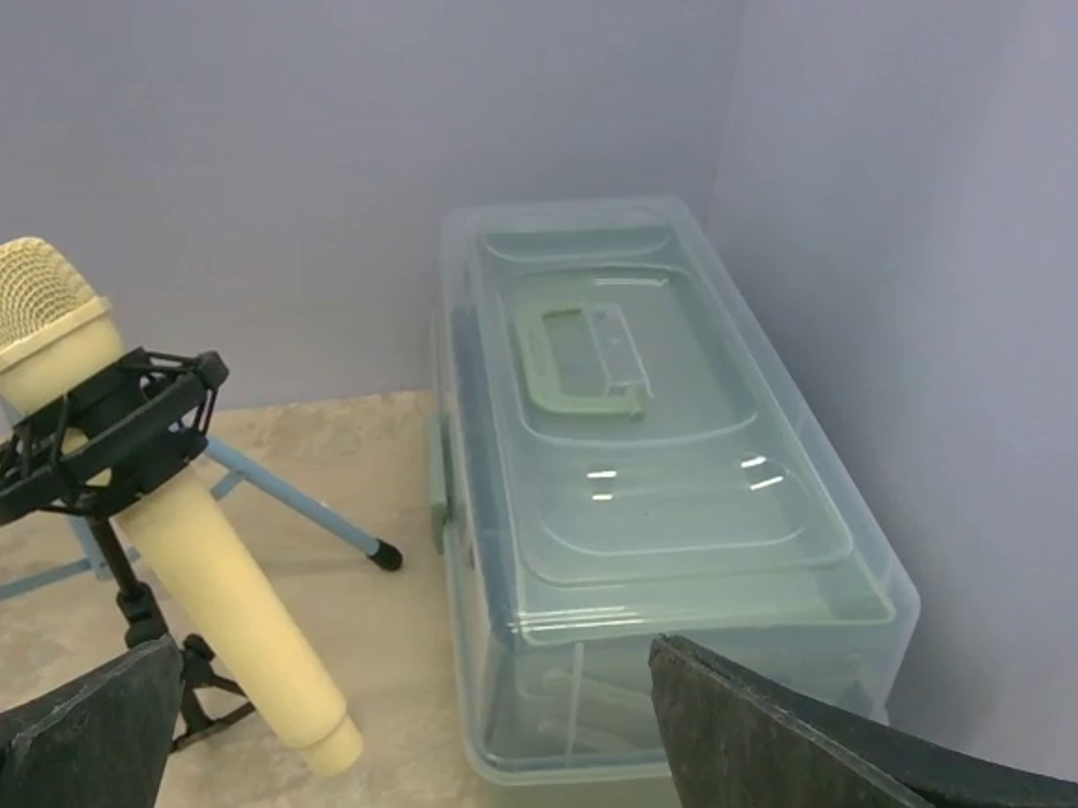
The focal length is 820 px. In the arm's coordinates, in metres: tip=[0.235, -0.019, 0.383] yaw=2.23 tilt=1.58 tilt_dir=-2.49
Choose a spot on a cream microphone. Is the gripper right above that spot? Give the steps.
Cream microphone: pixel (29, 313)
Where the gripper would land: below the image
Gap right in the image ≈ -0.123 m
Gap up in the image ≈ 0.141 m
Image right, in the arm's axes = (cos(yaw), sin(yaw)) = (cos(2.23), sin(2.23)) = (-0.612, 0.790)
Image up, in the arm's axes = (-sin(yaw), cos(yaw)) = (-0.790, -0.612)
Move = gap right * image right + gap up * image up = -0.123 * (-0.612, 0.790) + 0.141 * (-0.790, -0.612) = (-0.036, -0.183) m
Target = tip + move = (0.235, -0.019) + (-0.036, -0.183) = (0.199, -0.202) m
Distance to move = sqrt((-0.036)^2 + (-0.183)^2) = 0.187 m
Lined up (within 0.02 m)? 0.187 >= 0.02, so no
